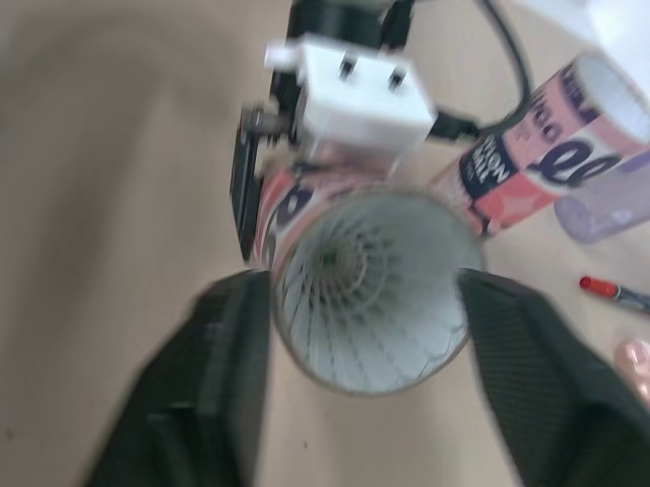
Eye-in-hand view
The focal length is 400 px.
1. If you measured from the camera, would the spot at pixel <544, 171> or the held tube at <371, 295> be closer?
held tube at <371, 295>
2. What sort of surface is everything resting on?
A plain beige flat surface
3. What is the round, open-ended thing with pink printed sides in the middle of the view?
It is a cylindrical tube with its open end facing the camera.
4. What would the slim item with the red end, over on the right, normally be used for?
It looks like a pen, for writing
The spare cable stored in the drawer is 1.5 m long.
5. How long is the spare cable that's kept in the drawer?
The spare cable in the drawer is 1.5 m long.
